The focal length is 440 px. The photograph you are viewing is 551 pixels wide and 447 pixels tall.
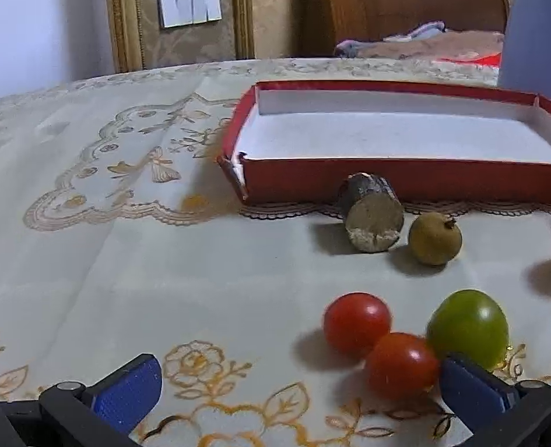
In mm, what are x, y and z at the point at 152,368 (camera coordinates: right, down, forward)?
(-40, 46, 130)

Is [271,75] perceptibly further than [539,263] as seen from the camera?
Yes

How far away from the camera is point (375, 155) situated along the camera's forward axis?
0.348m

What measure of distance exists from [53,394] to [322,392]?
0.338 feet

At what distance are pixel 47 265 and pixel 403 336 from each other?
20.4cm

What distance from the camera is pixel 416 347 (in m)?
0.145

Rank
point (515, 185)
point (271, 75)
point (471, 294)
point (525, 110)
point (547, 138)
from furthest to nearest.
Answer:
point (271, 75)
point (525, 110)
point (547, 138)
point (515, 185)
point (471, 294)

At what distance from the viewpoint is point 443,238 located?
0.214 m

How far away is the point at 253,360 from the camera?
6.82 inches

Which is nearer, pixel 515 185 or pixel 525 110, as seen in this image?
pixel 515 185

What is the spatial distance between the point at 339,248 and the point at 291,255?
0.090ft

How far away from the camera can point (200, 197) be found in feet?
0.977

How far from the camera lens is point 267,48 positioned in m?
1.261

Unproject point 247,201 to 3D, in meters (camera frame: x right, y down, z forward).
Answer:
(-0.018, -0.014, 0.283)

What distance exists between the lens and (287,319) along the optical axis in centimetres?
19.4

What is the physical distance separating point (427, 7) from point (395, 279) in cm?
177.1

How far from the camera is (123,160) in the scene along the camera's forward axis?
366 millimetres

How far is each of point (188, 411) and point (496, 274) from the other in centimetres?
17.1

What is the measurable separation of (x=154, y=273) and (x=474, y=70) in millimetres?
685

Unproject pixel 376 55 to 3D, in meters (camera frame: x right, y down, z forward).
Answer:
(0.289, -0.497, 1.188)

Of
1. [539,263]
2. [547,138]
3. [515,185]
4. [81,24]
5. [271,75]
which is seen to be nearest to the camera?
[539,263]

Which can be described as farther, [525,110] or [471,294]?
[525,110]

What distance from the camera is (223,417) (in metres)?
0.148
